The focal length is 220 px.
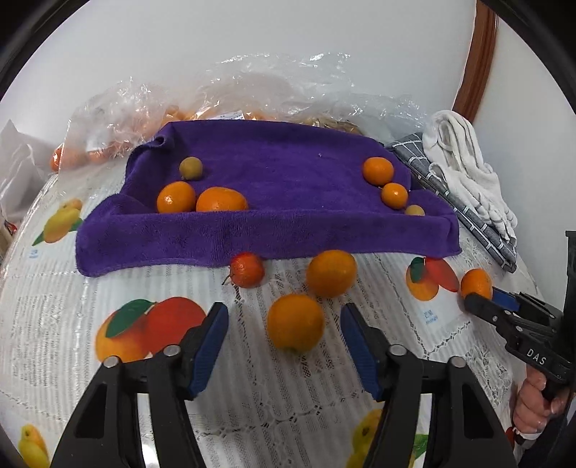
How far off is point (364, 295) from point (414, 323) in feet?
0.17

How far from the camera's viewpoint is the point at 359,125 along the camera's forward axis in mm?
360

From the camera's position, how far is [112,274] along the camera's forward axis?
0.422ft

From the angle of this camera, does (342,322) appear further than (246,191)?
No

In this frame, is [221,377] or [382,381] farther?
[221,377]

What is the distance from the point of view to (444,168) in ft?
0.95

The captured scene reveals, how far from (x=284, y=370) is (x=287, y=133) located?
29.5 centimetres

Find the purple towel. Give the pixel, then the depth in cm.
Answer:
[288, 172], 24.7 cm

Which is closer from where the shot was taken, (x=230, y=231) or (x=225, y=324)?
(x=225, y=324)

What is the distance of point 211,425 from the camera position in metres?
0.09

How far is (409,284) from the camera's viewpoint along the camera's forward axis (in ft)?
0.57

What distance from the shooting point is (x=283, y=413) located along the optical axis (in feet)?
0.32

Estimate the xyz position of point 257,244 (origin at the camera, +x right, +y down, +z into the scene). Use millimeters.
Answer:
(-18, -4, 151)

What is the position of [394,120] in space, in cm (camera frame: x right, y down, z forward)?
(20.6, -24.3, 32.5)

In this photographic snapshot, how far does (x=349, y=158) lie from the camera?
0.31 meters

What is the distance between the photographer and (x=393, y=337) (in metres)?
0.14

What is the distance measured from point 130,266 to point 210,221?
0.07m

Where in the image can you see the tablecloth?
[53,306]

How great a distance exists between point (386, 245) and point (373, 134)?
32.7cm
